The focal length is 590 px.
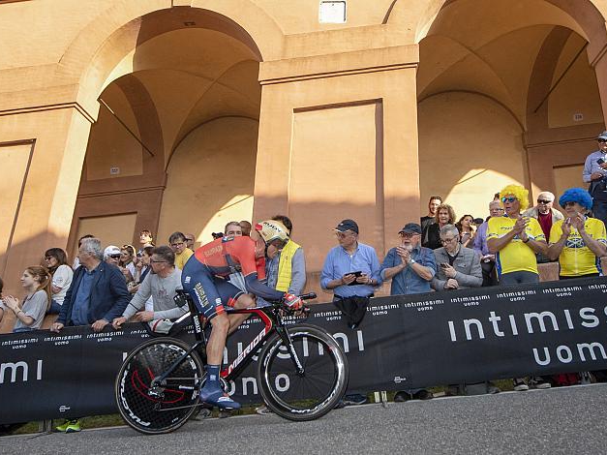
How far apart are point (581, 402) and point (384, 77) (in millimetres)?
6613

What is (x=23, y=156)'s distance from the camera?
10200 millimetres

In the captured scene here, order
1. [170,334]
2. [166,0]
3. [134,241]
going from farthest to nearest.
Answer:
1. [134,241]
2. [166,0]
3. [170,334]

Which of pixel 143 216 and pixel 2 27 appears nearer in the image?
pixel 2 27

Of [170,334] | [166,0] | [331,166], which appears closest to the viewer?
[170,334]

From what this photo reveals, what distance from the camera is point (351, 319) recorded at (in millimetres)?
5530

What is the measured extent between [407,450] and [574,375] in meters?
3.10

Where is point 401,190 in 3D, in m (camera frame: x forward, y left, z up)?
(8.70, -1.45, 0.55)

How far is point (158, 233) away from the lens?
1475cm

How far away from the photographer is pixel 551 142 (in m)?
13.3

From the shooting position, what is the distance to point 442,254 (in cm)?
629

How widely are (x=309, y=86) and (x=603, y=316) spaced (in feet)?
19.6

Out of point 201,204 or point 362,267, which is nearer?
point 362,267

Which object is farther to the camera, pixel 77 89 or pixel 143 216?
pixel 143 216

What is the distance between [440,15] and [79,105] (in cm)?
662

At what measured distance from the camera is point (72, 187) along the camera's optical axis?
1003 cm

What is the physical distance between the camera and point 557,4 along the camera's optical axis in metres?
10.2

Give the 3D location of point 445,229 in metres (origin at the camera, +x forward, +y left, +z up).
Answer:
(6.20, -1.50, -0.03)

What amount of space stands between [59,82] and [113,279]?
5925 millimetres

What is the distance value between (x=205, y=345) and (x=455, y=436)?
2192 mm

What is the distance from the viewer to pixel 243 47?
11190mm

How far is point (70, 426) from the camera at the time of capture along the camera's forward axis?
18.7ft

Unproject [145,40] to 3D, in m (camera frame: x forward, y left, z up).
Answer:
(11.27, 3.02, 3.59)
